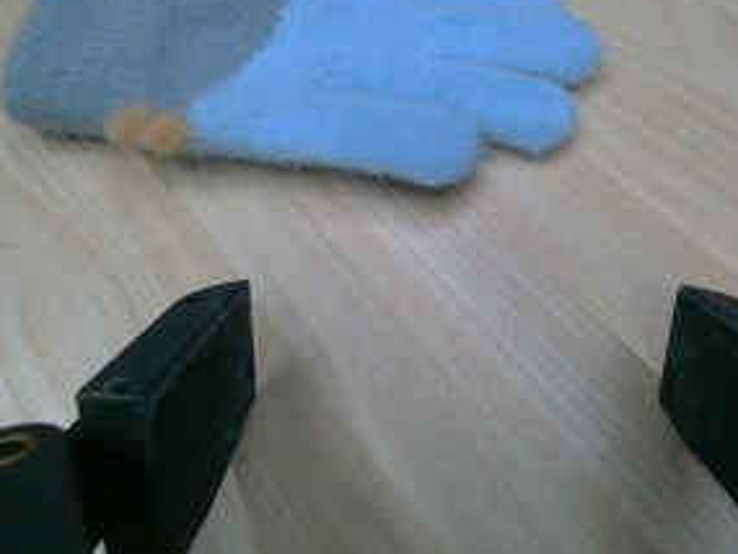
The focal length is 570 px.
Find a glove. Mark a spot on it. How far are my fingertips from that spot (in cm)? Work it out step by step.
Where the fingertips would meet: at (447, 306), depth ~ 11.2 cm
Glove: at (363, 68), depth ~ 13.0 cm
Ahead = object depth - fingertip depth = 13.0 - 11.2 = 1.8 cm
Right of the fingertips ~ -1.8 cm
Down from the fingertips ~ -5.4 cm
Straight-line distance = sqrt(ahead**2 + right**2 + down**2) = sqrt(1.8**2 + (-1.8)**2 + (-5.4)**2) = 6.0 cm
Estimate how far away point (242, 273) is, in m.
0.116
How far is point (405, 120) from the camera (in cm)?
12.3
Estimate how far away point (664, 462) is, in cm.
9.7
